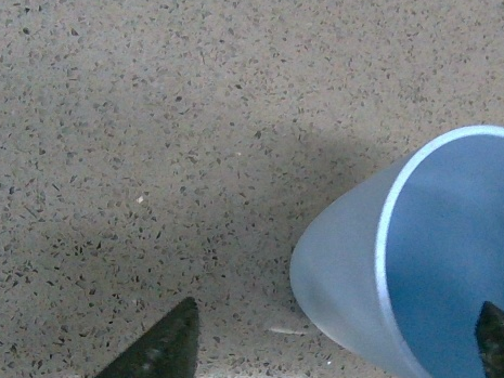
(1) Check whether the cup located at <476, 219> lies right of the TCP. Yes or no?
Solution: Yes
(2) How far in front of the end effector tip, along its axis, is the cup located at <476, 219>? Tell me briefly.
Solution: Still 6.2 cm.
